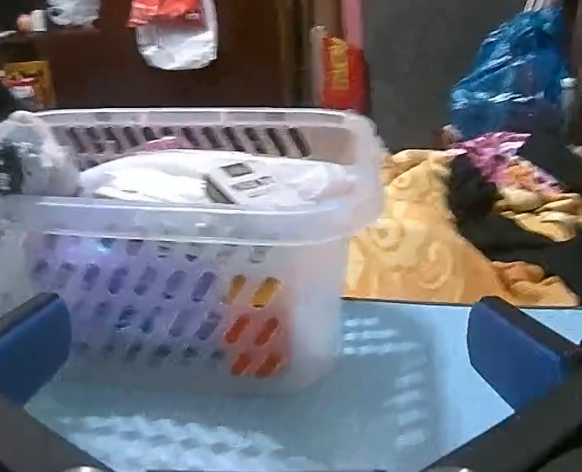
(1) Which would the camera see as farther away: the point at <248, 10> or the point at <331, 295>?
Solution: the point at <248, 10>
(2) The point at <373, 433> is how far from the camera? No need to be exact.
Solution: 322 millimetres
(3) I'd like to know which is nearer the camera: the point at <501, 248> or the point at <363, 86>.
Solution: the point at <501, 248>
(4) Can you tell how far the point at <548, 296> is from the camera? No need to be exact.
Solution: 834 millimetres
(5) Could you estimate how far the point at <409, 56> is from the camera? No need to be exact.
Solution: 2529 millimetres
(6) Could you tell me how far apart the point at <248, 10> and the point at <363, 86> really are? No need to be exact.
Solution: 601 millimetres
